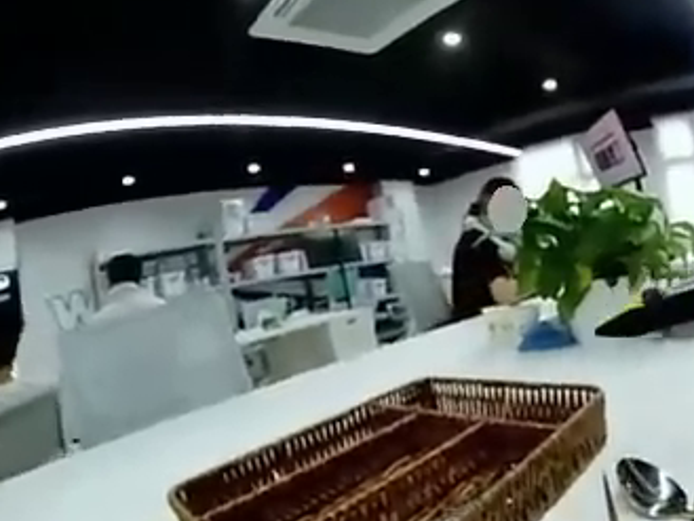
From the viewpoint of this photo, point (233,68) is ten feet away.
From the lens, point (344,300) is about fourteen feet away.
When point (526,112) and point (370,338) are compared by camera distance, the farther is point (526,112).
